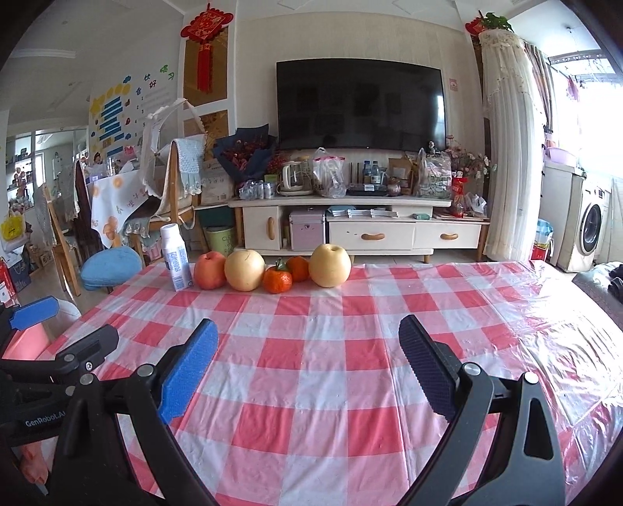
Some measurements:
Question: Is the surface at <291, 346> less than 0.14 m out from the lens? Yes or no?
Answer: no

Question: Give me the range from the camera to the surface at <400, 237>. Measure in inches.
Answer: about 57.1 in

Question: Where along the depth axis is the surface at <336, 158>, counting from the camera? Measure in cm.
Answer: about 139.1 cm

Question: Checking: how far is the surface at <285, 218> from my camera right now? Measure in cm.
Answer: about 154.3 cm

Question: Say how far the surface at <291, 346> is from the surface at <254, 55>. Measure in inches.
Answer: about 77.7 in

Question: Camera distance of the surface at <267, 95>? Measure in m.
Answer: about 1.453 m

